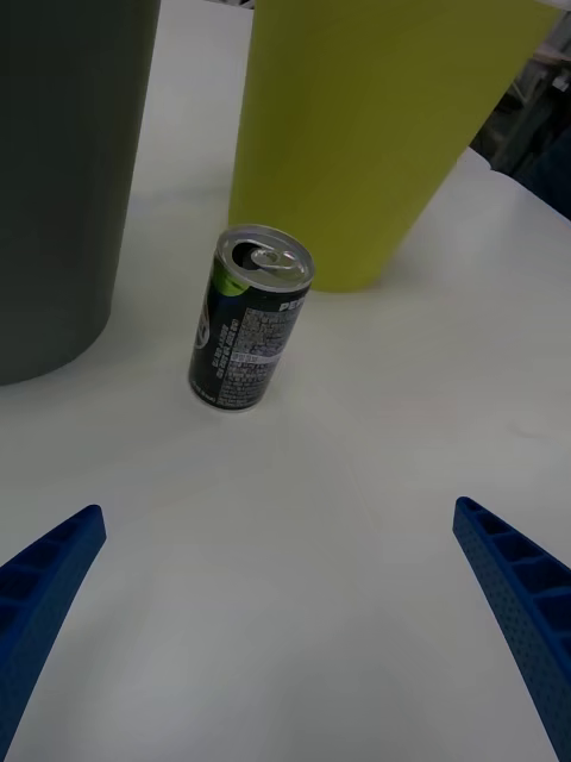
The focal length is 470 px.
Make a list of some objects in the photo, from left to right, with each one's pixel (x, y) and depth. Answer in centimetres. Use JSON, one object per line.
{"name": "dark gray bin", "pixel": [74, 74], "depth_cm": 16.4}
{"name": "black beverage can", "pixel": [261, 278], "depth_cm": 22.9}
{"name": "yellow bin", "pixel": [355, 113], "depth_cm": 29.2}

